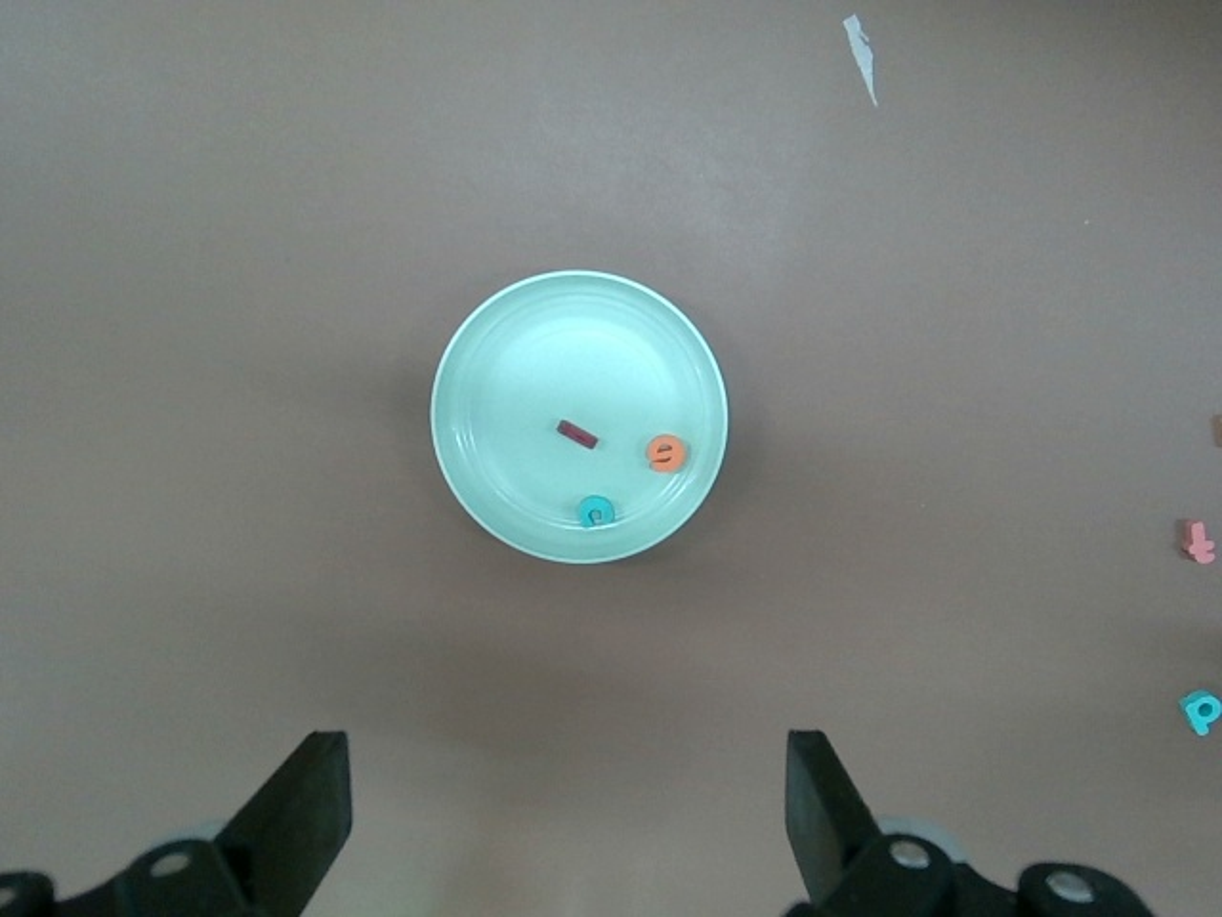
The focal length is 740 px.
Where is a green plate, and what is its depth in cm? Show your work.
Position in the image: (583, 348)
Edges: (432, 417), (726, 417)
Size in the image = 726 - 432 = 294 px
True size ~ 19.5 cm
Depth = focal length * true size / size in the image = 740 * 19.5 / 294 = 49.1 cm
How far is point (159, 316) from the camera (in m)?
0.50
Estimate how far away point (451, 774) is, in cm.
58.8
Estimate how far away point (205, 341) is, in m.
0.51
